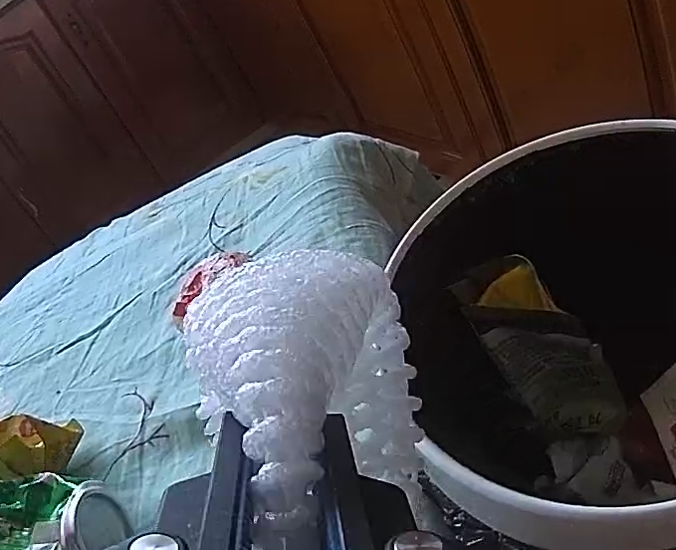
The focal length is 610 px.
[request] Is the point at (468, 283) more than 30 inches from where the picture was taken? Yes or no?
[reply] no
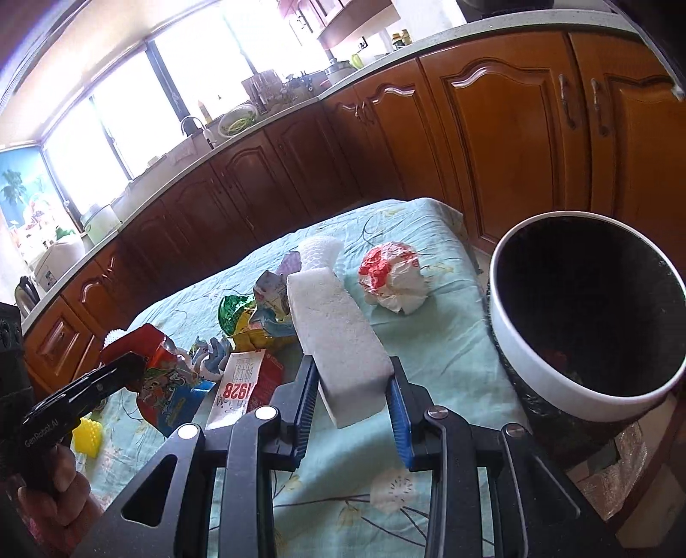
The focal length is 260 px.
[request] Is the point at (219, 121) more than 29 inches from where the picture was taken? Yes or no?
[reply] yes
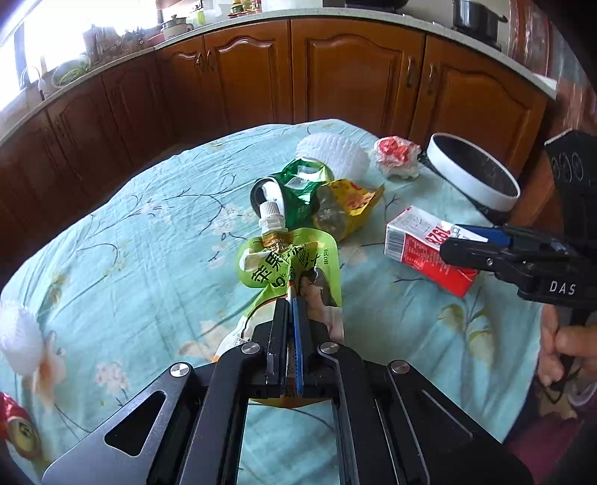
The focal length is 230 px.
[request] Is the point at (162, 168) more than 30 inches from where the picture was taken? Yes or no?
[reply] no
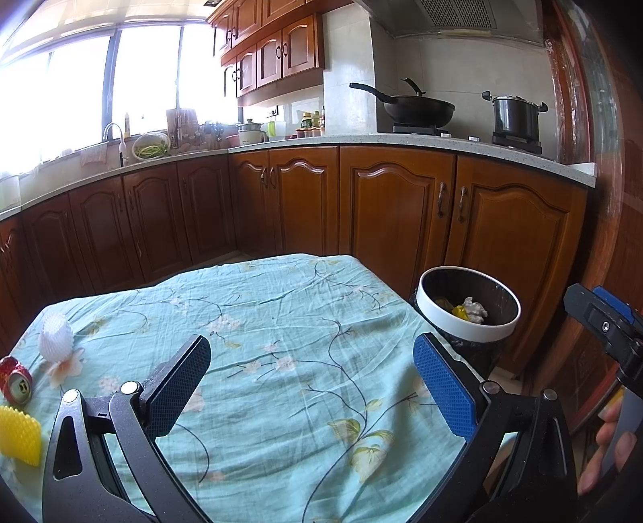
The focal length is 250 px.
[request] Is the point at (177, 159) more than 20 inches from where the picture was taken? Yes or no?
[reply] yes
